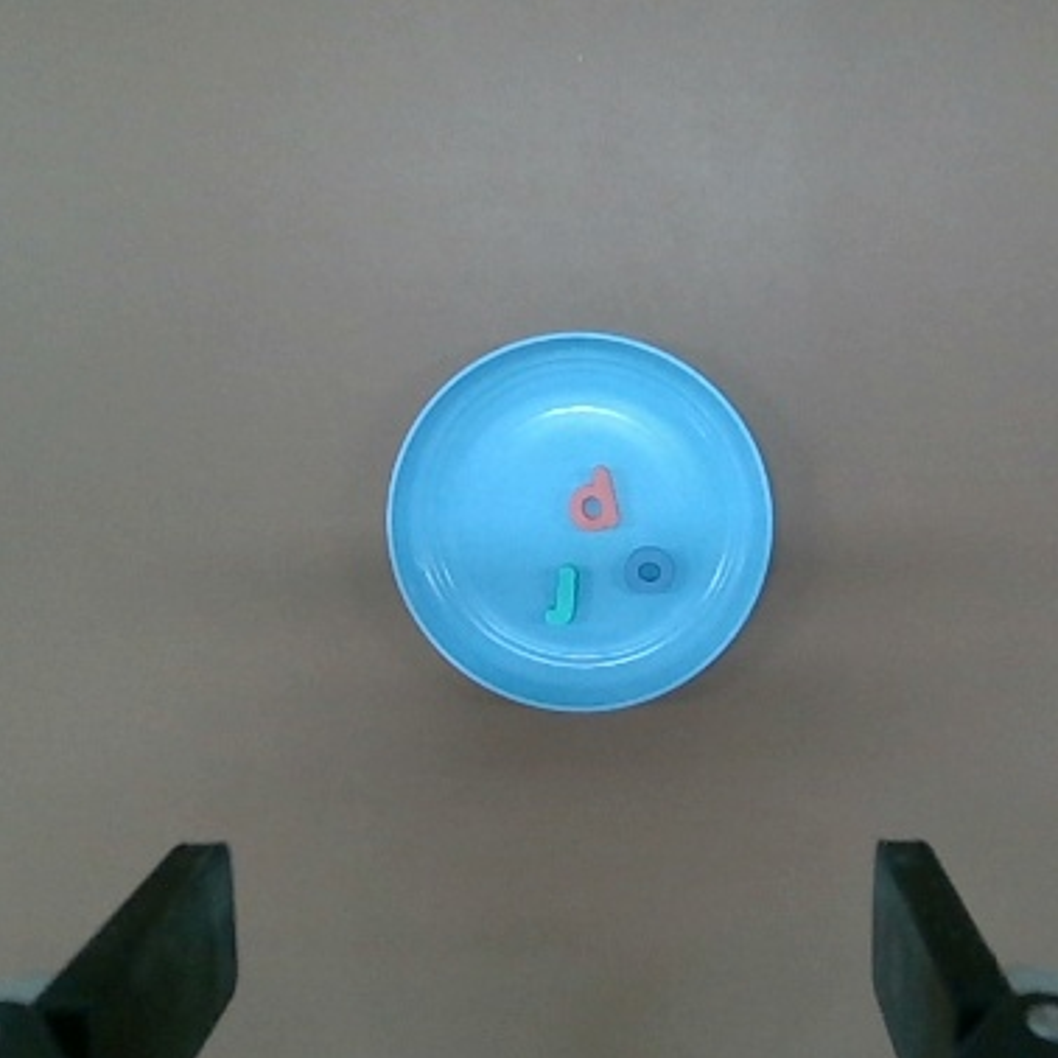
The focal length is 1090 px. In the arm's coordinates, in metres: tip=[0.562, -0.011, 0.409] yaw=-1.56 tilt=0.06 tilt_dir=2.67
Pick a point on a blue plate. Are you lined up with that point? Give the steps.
Blue plate: at (488, 457)
Where the gripper would land: (628, 459)
Error right in the picture ≈ -0.074 m
Error up in the picture ≈ 0.002 m
Picture right, in the arm's axes = (cos(yaw), sin(yaw)) = (cos(-1.56), sin(-1.56)) = (0.011, -1.000)
Picture up, in the arm's axes = (-sin(yaw), cos(yaw)) = (1.000, 0.011)
Move = error right · picture right + error up · picture up = -0.074 · (0.011, -1.000) + 0.002 · (1.000, 0.011) = (0.001, 0.074) m
New position = tip + move = (0.562, -0.011) + (0.001, 0.074) = (0.563, 0.063) m
Length of the move = √(0.001² + 0.074²) = 0.074 m
Lined up (within 0.02 m)? 0.074 ≥ 0.02, so no
